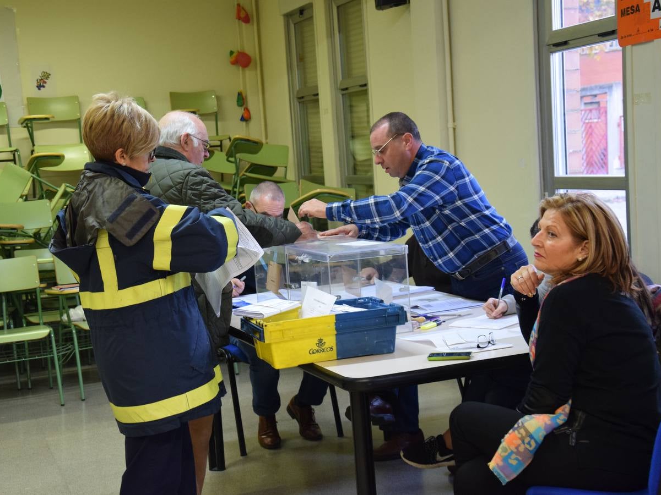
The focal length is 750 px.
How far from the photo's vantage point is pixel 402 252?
2.74m

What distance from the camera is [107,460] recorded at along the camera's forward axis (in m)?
3.78

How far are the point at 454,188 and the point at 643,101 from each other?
1.16m

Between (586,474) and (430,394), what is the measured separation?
8.72 ft

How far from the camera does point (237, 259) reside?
90.2 inches

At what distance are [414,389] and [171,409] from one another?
4.91ft

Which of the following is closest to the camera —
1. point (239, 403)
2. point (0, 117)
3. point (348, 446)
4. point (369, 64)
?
point (348, 446)

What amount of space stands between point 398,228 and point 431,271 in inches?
15.9

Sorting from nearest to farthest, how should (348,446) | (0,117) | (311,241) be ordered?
(311,241) < (348,446) < (0,117)

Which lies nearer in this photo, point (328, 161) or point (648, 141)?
point (648, 141)

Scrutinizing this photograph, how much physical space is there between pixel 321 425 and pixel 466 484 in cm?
208

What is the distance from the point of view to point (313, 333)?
7.42 ft

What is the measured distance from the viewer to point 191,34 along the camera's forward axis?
859 cm

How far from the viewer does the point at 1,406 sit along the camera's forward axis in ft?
15.9

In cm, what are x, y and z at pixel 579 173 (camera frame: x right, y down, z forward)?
(142, -42, 433)

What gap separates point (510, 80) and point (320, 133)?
10.9 ft

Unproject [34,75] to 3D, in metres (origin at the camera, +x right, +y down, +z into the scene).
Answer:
(-3.14, -1.83, 7.93)

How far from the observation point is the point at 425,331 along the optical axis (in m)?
2.63

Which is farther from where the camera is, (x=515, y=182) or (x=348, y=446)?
(x=515, y=182)

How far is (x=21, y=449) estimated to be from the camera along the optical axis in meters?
4.04

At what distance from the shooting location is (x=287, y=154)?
731 cm

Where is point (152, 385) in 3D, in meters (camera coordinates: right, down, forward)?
(-0.49, 0.38, 2.08)

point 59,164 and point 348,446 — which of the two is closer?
point 348,446
